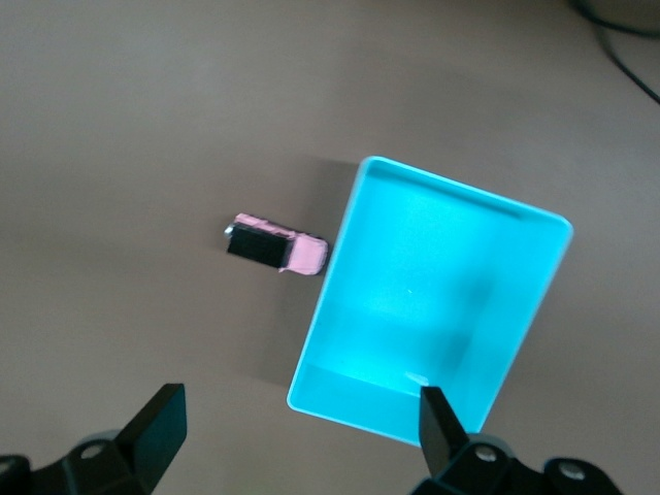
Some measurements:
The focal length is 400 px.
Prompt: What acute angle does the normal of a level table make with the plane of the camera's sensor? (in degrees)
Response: 79°

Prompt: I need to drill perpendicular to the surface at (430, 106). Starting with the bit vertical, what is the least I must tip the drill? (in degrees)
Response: 0°

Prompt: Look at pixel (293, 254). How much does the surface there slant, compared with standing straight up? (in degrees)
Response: 73°

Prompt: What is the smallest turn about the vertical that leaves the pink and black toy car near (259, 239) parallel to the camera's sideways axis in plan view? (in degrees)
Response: 17°

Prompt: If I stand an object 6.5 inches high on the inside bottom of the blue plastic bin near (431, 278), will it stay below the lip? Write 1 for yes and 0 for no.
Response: 0

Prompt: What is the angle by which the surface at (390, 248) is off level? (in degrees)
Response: 1°

